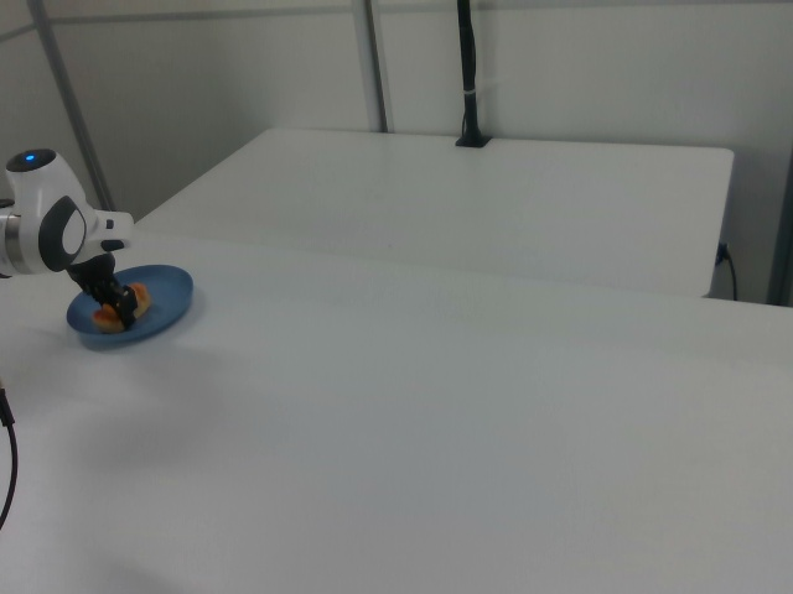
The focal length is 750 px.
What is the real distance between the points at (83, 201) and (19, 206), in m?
0.11
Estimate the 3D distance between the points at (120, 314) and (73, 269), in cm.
13.5
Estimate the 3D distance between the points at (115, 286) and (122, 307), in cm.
3.9
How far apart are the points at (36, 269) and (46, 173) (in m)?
0.14
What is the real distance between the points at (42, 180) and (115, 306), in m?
0.29
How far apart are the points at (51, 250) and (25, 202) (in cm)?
7.7
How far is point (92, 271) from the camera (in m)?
1.20
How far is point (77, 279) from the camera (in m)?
1.21
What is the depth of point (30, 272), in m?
1.06
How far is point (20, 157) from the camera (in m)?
1.07
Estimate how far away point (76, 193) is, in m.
1.11
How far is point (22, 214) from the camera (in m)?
1.03
